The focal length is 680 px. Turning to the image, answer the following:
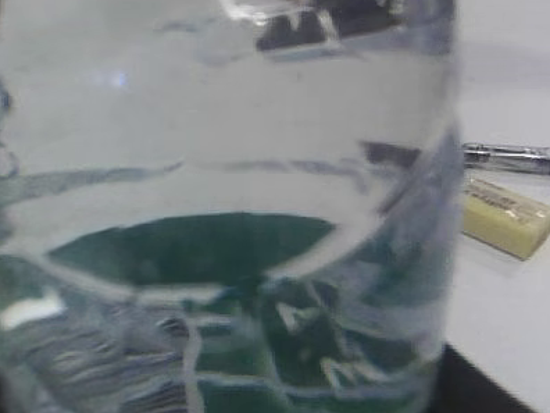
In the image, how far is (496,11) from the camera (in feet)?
1.497

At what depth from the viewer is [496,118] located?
333 mm

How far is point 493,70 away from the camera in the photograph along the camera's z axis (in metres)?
0.379

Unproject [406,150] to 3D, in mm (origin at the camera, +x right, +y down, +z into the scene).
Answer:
(55, -24, 293)

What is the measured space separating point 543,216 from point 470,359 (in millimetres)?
68

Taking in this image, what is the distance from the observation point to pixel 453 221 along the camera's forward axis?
0.259 meters

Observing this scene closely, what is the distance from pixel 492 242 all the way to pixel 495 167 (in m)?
0.054

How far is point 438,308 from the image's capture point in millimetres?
225

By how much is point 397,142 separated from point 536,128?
7.5 cm

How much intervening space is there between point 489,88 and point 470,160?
0.078 m

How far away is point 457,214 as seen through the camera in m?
0.259

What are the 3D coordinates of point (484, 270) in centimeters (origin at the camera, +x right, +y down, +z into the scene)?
(7.0, 2.1, 24.3)

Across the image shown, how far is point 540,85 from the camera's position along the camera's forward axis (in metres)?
0.367

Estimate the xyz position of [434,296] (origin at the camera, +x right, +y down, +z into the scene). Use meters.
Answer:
(0.050, 0.028, 0.228)

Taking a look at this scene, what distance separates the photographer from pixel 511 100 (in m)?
0.349

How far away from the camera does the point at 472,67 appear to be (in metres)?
0.380
